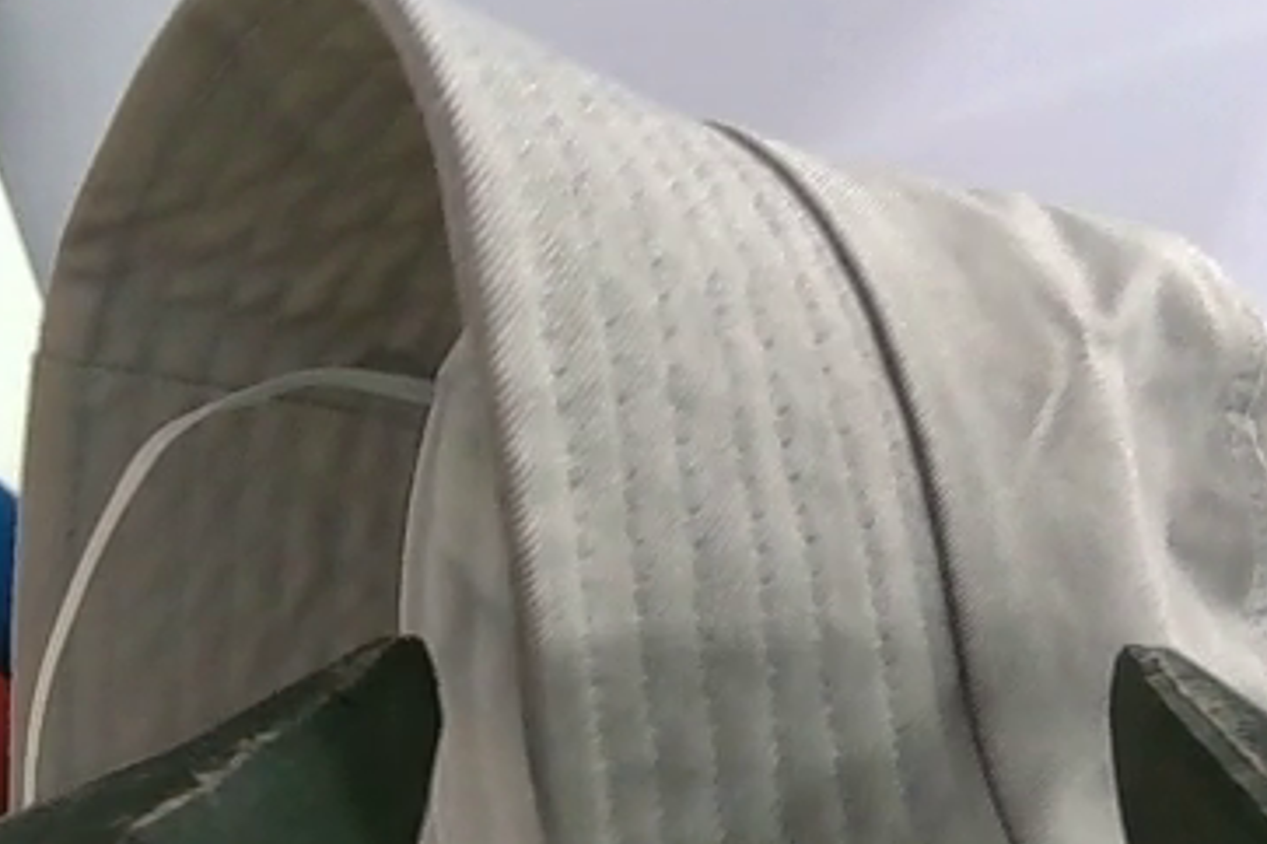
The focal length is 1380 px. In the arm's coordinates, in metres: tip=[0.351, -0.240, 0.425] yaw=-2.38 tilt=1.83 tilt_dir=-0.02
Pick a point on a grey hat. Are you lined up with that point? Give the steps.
Grey hat: pixel (845, 719)
Going straight down, the gripper lands at: (767, 672)
Error right in the picture ≈ 0.005 m
Error up in the picture ≈ -0.010 m
Picture right, in the arm's axes = (cos(yaw), sin(yaw)) = (cos(-2.38), sin(-2.38)) = (-0.724, -0.690)
Picture up, in the arm's axes = (-sin(yaw), cos(yaw)) = (0.690, -0.724)
Move = error right × picture right + error up × picture up = 0.005 × (-0.724, -0.690) + (-0.010) × (0.690, -0.724) = (-0.011, 0.004) m
New position = tip + move = (0.351, -0.240) + (-0.011, 0.004) = (0.340, -0.236) m
Distance to move = √((-0.011)² + 0.004²) = 0.012 m
Lined up (within 0.02 m)? 0.012 < 0.02, so yes
